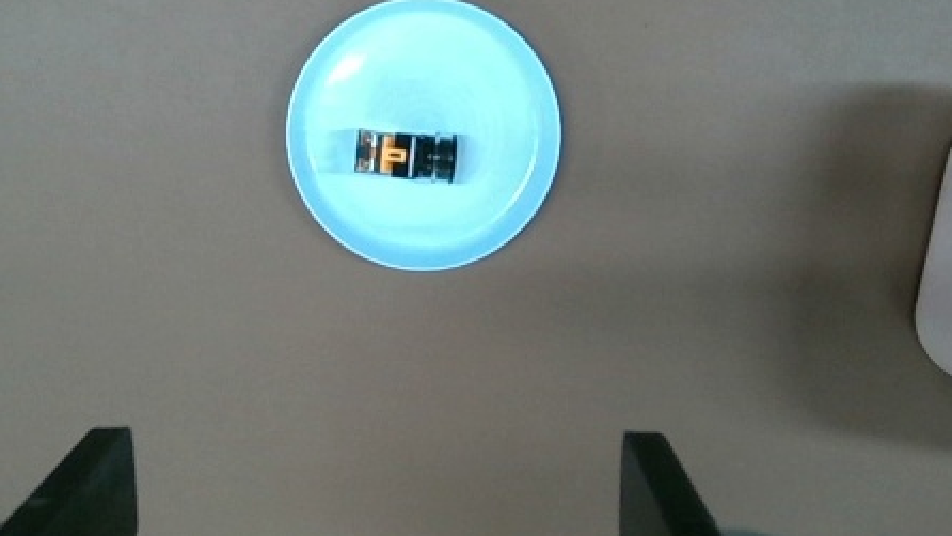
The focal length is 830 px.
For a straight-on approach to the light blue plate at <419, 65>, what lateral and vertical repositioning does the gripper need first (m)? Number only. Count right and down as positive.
(0.003, -0.095)
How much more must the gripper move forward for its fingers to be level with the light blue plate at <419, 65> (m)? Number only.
0.418
